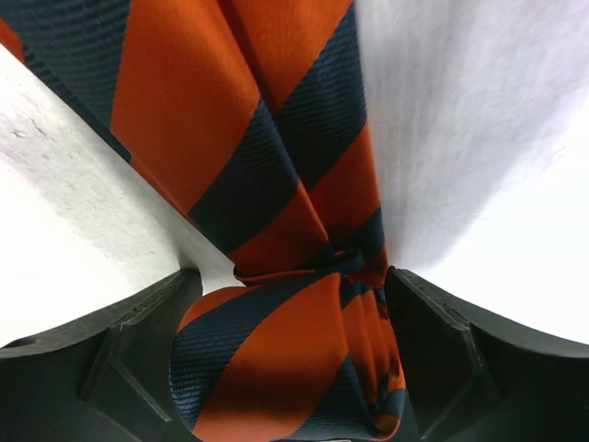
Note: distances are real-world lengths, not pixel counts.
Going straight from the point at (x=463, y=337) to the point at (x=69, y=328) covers 8.4 cm.
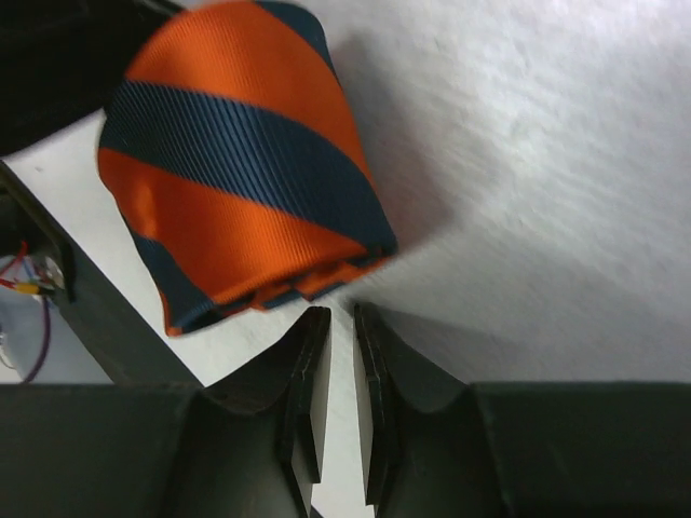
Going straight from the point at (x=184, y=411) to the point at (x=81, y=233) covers 34.3 cm.
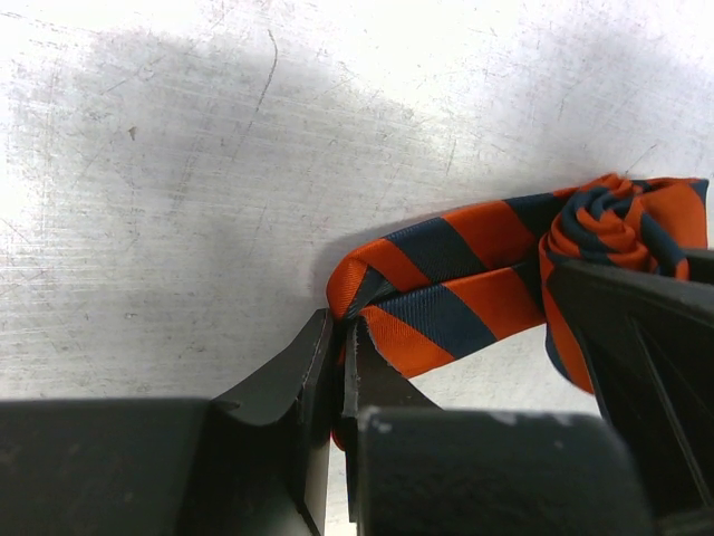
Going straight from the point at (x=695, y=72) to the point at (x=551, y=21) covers 9.6 cm.
